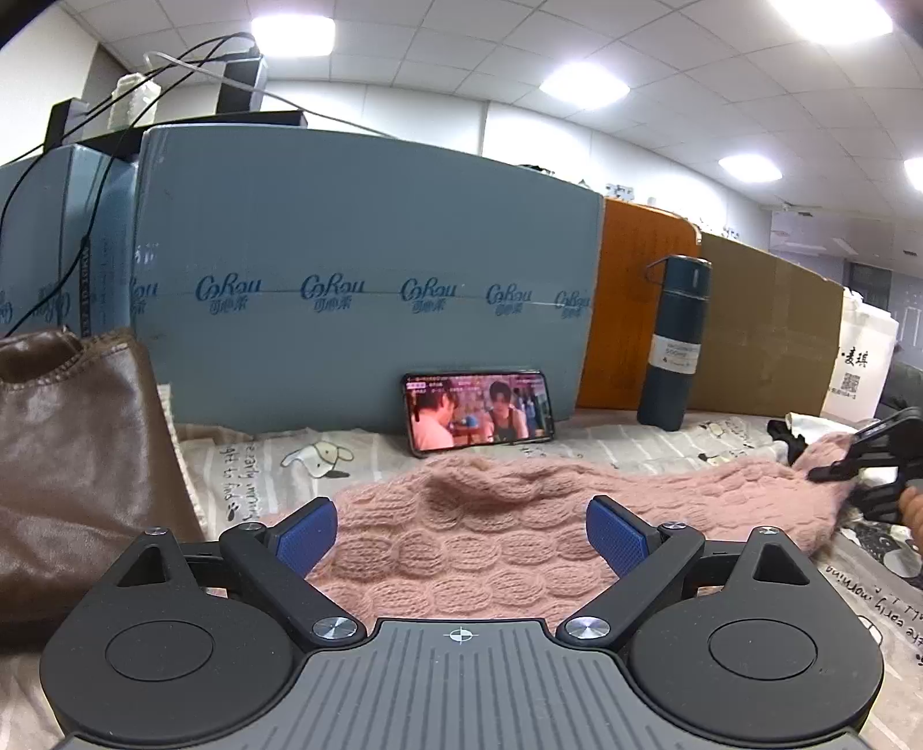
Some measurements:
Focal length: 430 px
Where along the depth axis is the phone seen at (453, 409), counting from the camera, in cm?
Roughly 39.8 centimetres from the viewpoint.
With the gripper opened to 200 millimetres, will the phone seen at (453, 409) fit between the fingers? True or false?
True.
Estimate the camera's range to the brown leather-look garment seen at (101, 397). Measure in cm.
I'd say 18.9 centimetres.
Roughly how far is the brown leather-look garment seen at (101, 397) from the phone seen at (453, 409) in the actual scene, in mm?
About 294 millimetres, straight-line.
